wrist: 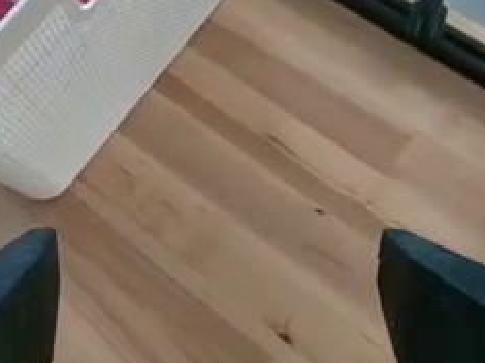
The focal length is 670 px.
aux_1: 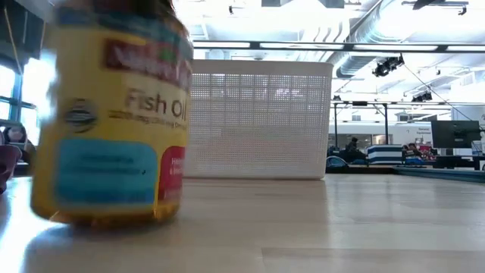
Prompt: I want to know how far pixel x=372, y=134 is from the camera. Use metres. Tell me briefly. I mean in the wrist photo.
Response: Pixel x=372, y=134 sits 0.491 metres from the camera.

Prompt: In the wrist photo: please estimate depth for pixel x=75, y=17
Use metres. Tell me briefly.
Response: From the lens, pixel x=75, y=17 is about 0.337 metres away.

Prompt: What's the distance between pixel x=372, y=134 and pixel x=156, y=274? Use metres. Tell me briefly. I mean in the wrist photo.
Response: The segment joining pixel x=372, y=134 and pixel x=156, y=274 has a length of 0.183 metres.

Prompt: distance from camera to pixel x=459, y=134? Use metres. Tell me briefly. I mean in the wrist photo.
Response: The z-distance from the camera to pixel x=459, y=134 is 0.491 metres.

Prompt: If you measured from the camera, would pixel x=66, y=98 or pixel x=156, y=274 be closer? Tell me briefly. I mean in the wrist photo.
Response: In the depth comparison of pixel x=66, y=98 and pixel x=156, y=274, the closer one is pixel x=66, y=98.

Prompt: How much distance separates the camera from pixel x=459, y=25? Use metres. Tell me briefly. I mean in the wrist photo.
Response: The camera is separated from pixel x=459, y=25 by 0.498 metres.

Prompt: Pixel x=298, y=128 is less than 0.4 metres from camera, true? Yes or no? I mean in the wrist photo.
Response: No

